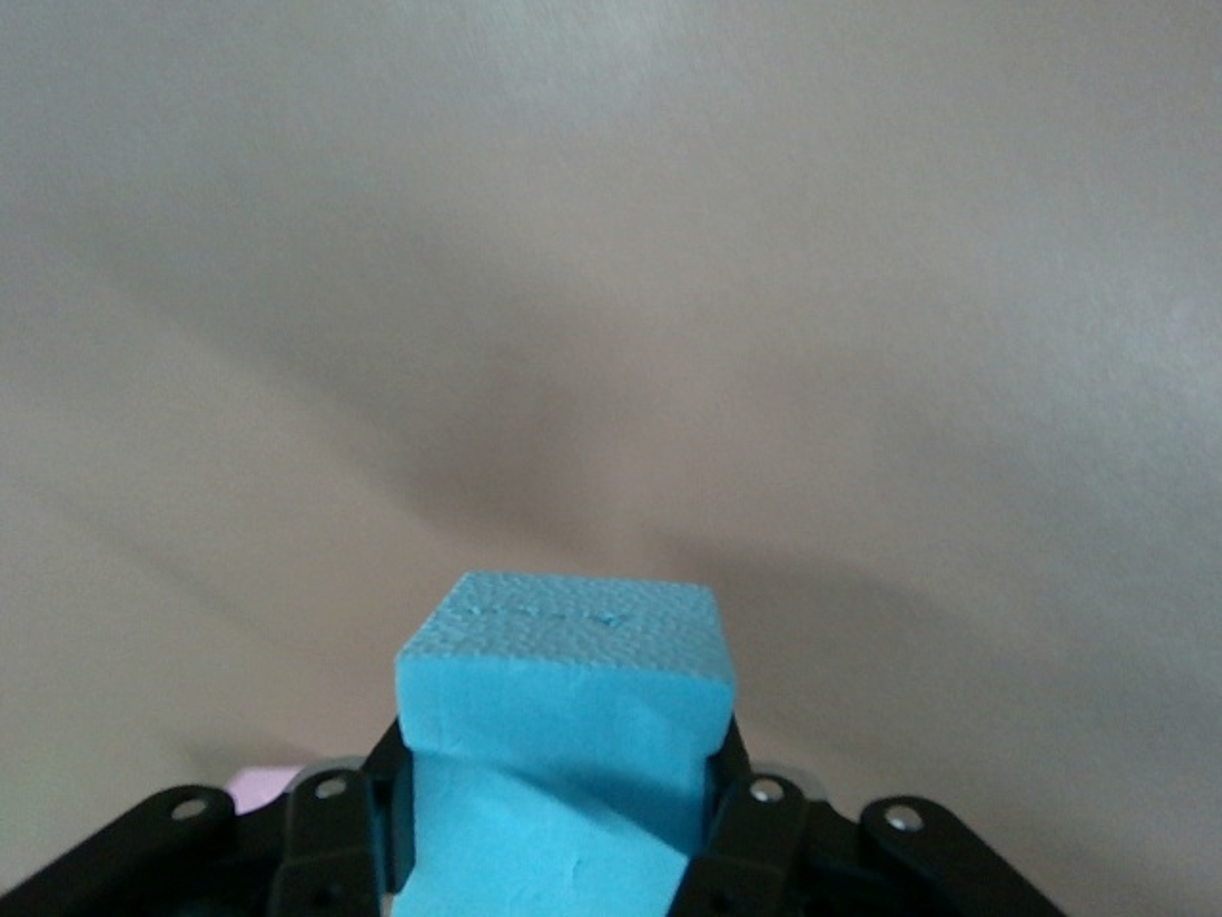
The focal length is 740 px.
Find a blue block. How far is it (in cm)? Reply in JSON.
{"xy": [566, 702], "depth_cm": 12.1}
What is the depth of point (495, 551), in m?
0.296
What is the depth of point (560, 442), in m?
0.274
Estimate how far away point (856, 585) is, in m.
0.269
